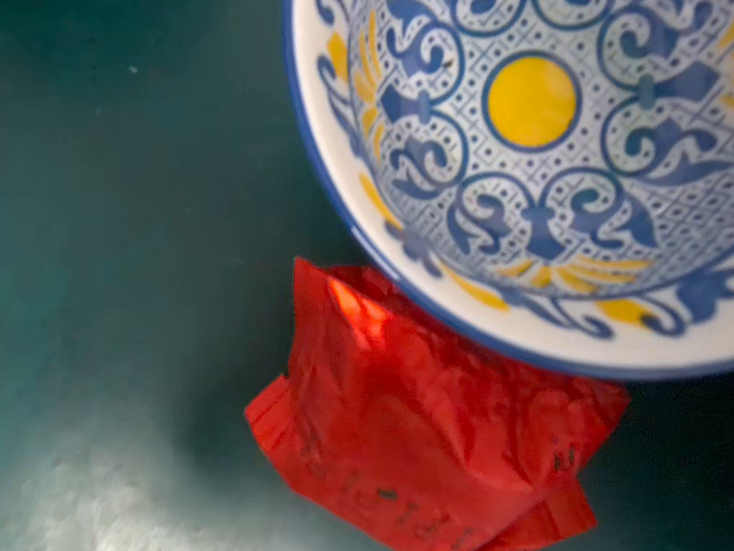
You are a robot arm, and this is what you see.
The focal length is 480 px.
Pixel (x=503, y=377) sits 10.9 centimetres from the camera.
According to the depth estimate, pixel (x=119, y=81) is 14.3 centimetres from the camera.
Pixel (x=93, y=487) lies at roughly 12.8 centimetres from the camera.
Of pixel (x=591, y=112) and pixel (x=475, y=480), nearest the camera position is pixel (x=475, y=480).
